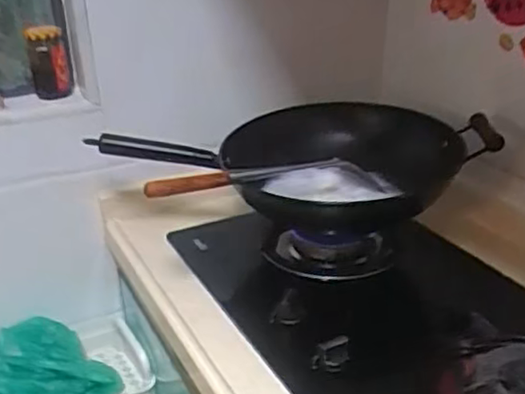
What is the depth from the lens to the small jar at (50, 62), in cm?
109.9
